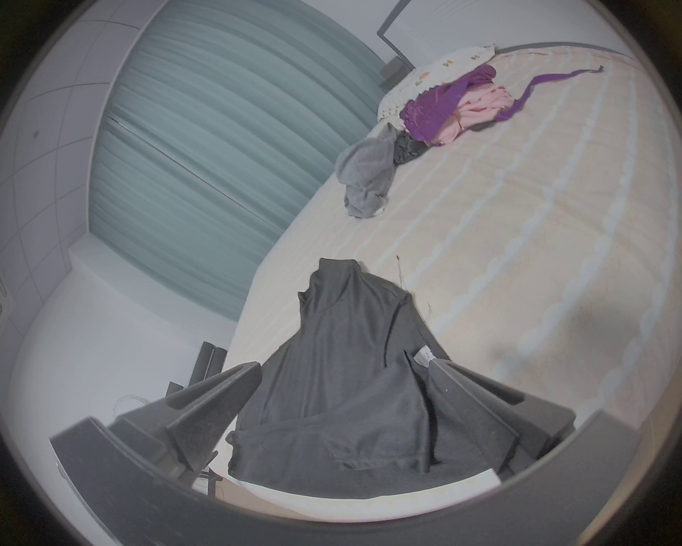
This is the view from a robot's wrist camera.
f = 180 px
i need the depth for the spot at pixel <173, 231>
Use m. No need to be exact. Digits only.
1.47

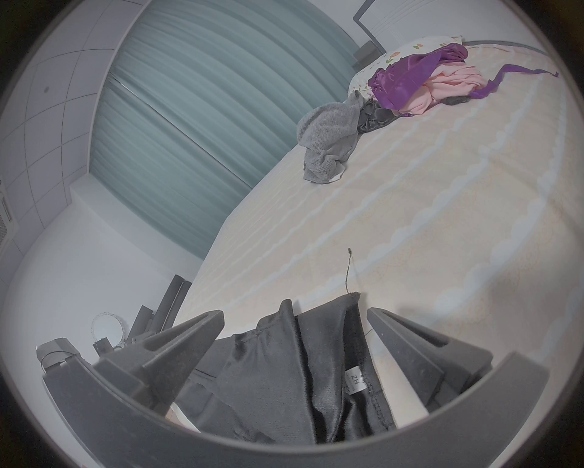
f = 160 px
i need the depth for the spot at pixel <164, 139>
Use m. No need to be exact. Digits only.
1.21

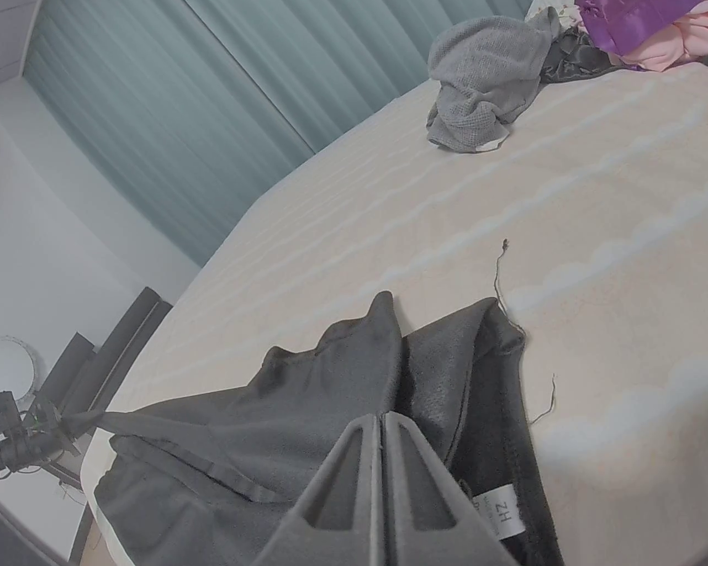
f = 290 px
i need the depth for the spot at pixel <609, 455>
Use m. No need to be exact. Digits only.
0.07

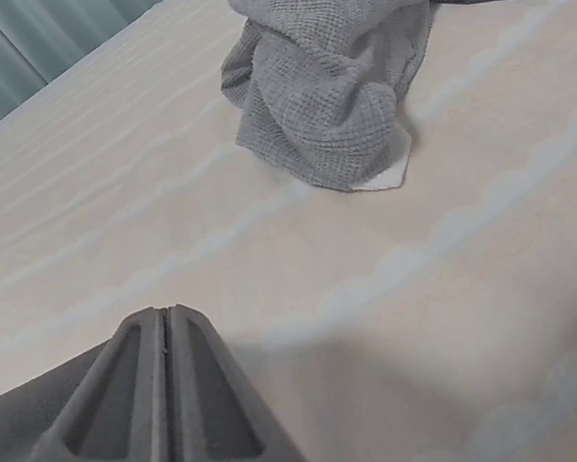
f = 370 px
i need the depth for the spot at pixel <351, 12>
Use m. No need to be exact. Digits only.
0.19

